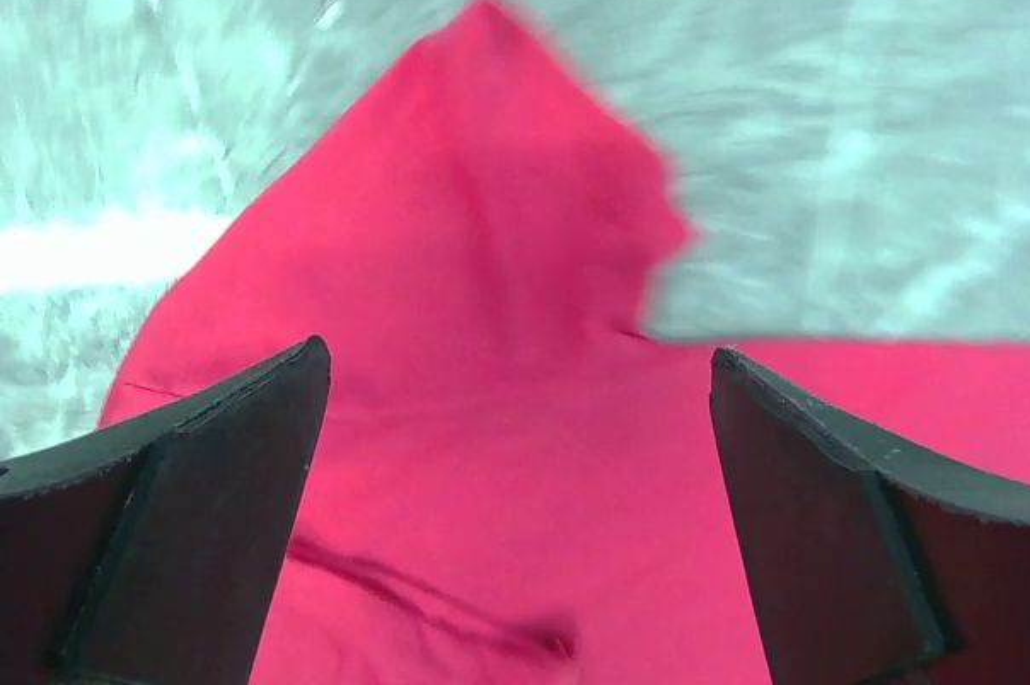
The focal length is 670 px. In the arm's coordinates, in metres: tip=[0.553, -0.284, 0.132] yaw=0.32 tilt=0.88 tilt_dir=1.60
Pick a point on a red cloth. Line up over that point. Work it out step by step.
Red cloth: at (517, 518)
Spot straight below the gripper: (429, 308)
Error right in the picture ≈ 0.037 m
Error up in the picture ≈ -0.090 m
Picture right, in the arm's axes = (cos(yaw), sin(yaw)) = (cos(0.32), sin(0.32)) = (0.949, 0.315)
Picture up, in the arm's axes = (-sin(yaw), cos(yaw)) = (-0.315, 0.949)
Move = error right × picture right + error up × picture up = 0.037 × (0.949, 0.315) + (-0.090) × (-0.315, 0.949) = (0.063, -0.074) m
New position = tip + move = (0.553, -0.284) + (0.063, -0.074) = (0.616, -0.358) m
Distance to move = √(0.063² + (-0.074)²) = 0.097 m
Lined up before moving (within 0.02 m)? 0.097 ≥ 0.02, so no
